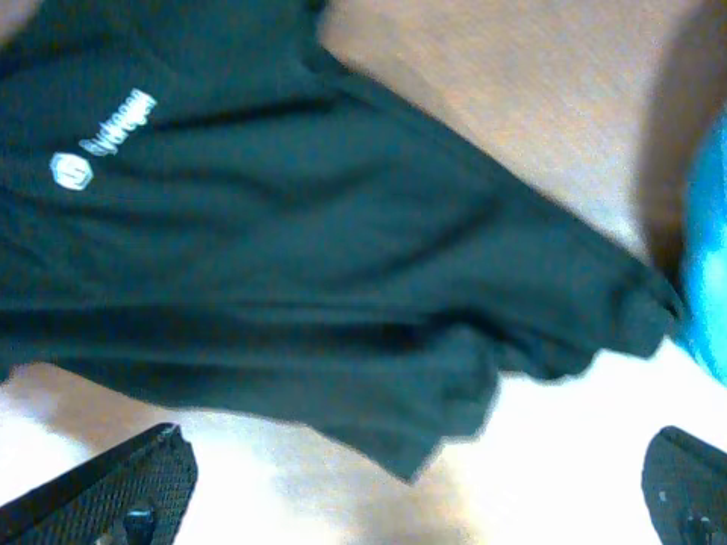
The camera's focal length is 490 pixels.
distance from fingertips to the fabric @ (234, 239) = 31 centimeters
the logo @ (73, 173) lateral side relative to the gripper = Left
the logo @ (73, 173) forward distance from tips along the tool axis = 28 centimeters
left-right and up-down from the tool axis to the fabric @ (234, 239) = 14 centimeters to the left, 6 centimeters down
